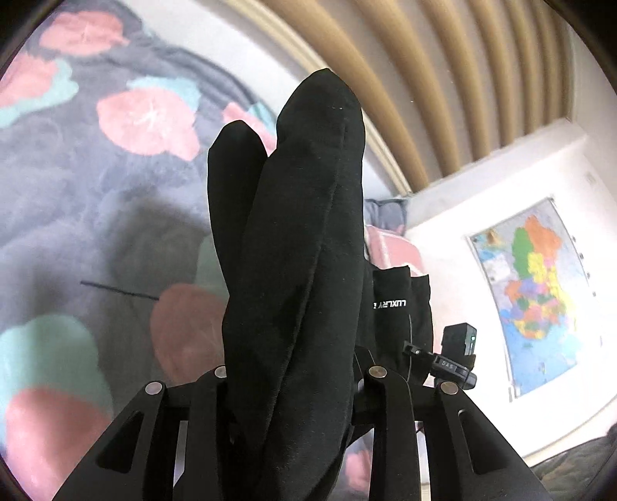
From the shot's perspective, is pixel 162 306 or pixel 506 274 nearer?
pixel 162 306

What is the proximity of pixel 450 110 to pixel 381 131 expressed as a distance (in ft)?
1.064

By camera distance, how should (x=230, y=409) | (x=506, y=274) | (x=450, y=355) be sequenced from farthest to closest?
(x=506, y=274) → (x=450, y=355) → (x=230, y=409)

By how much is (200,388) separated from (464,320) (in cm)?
121.5

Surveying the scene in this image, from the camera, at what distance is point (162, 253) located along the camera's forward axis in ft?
0.940

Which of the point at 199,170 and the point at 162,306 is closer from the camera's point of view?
the point at 162,306

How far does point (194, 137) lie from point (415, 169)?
3.114 ft

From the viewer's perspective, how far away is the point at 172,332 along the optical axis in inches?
10.06

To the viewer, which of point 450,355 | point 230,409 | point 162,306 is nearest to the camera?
point 230,409

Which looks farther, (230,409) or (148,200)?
(148,200)

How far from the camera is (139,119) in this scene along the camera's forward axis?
0.994 feet

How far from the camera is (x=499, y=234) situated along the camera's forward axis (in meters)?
0.936

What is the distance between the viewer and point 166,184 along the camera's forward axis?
33.2cm

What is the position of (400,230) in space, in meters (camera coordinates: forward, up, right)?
(1.090, 0.153, 0.472)

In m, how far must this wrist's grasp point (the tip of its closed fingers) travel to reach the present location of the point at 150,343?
0.211

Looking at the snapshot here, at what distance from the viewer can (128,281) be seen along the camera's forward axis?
229 millimetres

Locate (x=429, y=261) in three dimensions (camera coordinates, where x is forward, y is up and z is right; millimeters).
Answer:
(1116, 3, 649)

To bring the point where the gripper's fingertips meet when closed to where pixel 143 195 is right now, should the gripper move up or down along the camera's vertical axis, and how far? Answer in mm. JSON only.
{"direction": "up", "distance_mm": 135}

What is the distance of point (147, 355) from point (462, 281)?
124.3cm

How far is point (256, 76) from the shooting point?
57.4 cm

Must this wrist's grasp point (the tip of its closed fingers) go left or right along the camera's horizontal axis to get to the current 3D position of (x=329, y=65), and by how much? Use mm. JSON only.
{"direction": "right", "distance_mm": 78}

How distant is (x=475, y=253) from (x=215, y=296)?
121.2cm

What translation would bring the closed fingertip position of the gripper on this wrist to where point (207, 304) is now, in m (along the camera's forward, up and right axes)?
(0.188, -0.025, -0.137)

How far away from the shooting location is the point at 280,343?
6.5 cm

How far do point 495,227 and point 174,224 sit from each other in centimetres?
137.4

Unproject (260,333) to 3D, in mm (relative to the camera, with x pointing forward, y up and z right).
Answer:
(68, -21, -13)

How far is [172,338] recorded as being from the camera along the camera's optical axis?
0.252m
